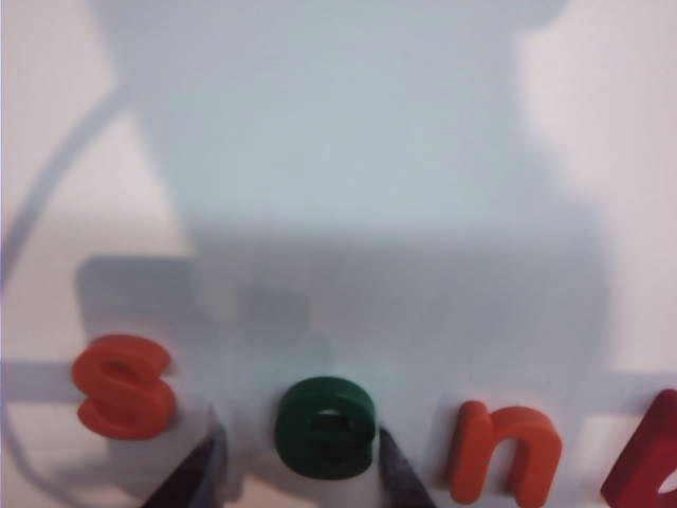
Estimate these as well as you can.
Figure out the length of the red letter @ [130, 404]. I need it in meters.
Approximately 0.024m
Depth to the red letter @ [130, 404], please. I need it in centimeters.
Approximately 10.4cm
